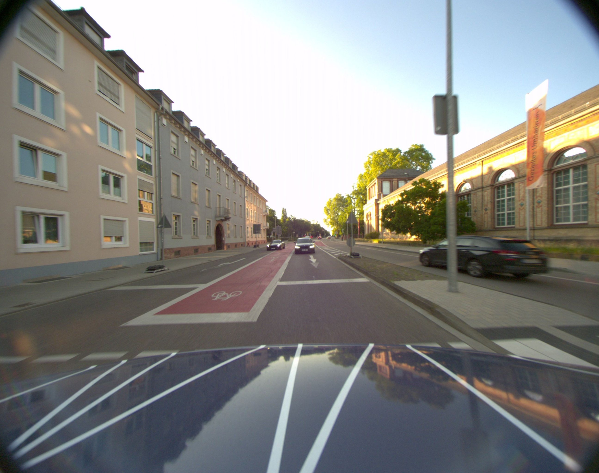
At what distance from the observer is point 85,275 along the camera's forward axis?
10084 millimetres

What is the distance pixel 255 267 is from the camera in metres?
12.2

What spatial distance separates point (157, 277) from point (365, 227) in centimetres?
6087

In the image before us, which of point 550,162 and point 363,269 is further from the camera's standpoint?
point 550,162

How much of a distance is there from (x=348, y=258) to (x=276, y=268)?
488 cm

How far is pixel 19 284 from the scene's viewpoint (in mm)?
7744

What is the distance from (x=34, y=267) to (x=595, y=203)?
31.1 metres

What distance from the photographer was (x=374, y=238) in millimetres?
46011

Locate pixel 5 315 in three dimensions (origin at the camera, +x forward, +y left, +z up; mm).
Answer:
(5016, 7039, -1824)

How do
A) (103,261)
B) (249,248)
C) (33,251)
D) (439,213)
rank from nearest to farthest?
(33,251), (103,261), (439,213), (249,248)

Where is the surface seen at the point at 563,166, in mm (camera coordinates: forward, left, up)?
(15958, -19979, 5496)

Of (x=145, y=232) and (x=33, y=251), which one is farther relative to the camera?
(x=145, y=232)

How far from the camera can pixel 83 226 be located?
397 inches

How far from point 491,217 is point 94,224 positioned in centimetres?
3249

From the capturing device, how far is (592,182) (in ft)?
47.1

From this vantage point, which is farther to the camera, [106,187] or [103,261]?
[106,187]

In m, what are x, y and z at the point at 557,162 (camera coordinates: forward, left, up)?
(16.74, -20.41, 6.08)

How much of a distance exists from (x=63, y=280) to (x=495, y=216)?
3322 cm

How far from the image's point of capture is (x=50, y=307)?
559 cm

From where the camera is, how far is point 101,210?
11012 mm

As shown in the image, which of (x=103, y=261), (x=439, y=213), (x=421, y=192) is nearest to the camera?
(x=103, y=261)

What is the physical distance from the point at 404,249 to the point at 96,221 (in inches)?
979

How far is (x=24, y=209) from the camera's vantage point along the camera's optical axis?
793 cm
